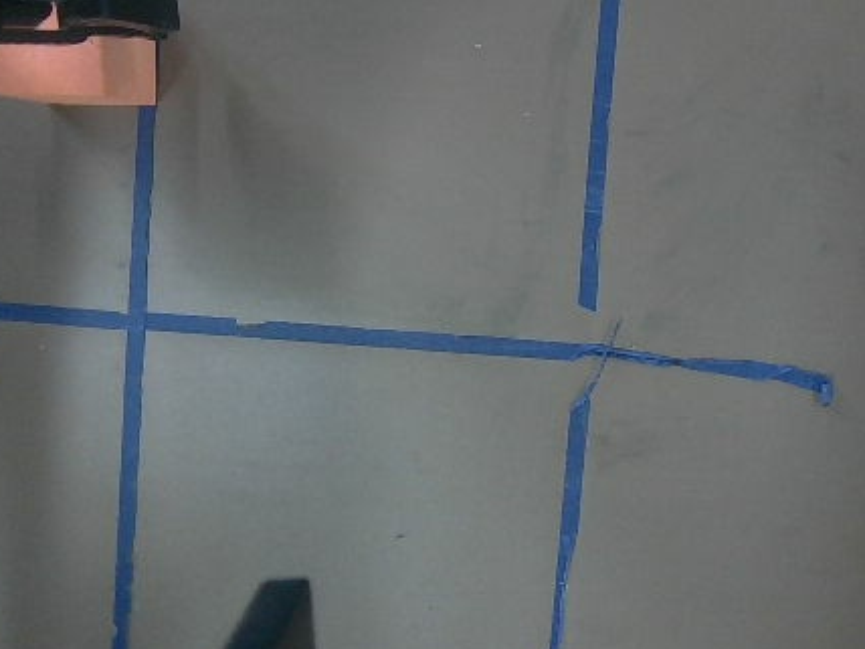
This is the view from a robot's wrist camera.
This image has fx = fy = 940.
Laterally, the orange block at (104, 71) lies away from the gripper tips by 21 cm left.
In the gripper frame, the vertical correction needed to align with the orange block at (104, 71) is 12 cm up.
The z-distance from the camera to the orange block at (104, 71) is 45 cm.
